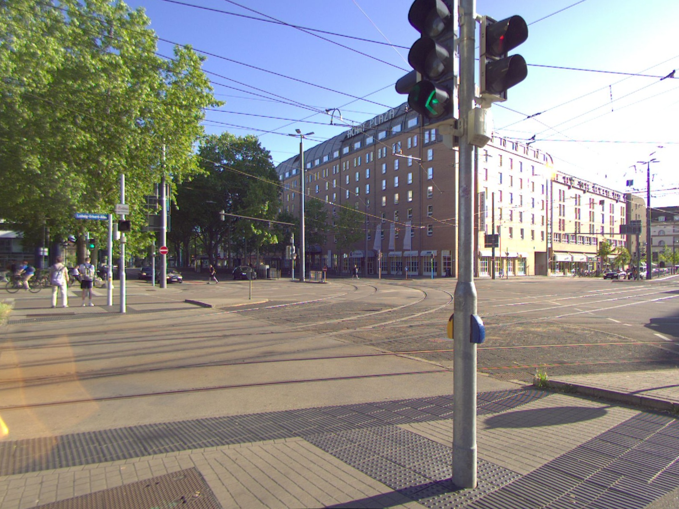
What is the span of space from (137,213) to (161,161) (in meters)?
4.53

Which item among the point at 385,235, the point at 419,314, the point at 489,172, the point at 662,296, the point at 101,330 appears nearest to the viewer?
the point at 101,330

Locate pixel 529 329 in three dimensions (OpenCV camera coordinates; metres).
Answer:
(4.68, 1.78, 10.19)

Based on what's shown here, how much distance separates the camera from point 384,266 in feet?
238

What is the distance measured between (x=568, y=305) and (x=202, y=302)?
14231 millimetres

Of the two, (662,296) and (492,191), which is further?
(492,191)

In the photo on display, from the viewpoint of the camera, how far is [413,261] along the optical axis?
65898 mm

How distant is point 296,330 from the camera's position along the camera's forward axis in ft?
33.2

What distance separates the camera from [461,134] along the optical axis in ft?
9.53

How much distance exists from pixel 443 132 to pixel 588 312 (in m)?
13.5

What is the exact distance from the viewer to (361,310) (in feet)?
46.8

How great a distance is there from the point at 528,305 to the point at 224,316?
444 inches

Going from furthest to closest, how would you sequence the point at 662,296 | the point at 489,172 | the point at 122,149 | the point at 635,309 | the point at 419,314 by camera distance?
1. the point at 489,172
2. the point at 122,149
3. the point at 662,296
4. the point at 635,309
5. the point at 419,314

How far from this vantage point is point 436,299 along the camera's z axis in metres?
18.2

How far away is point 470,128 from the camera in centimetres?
281

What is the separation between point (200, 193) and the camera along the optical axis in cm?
6787

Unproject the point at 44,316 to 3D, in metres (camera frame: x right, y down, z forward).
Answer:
(-8.68, 1.75, 12.42)

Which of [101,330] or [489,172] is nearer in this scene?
[101,330]

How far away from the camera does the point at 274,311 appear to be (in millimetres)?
13921

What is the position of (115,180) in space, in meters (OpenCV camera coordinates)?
(-16.77, -5.30, 31.57)

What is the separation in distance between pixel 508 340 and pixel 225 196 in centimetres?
6276

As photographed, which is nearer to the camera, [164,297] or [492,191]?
[164,297]

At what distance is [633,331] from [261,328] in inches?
354
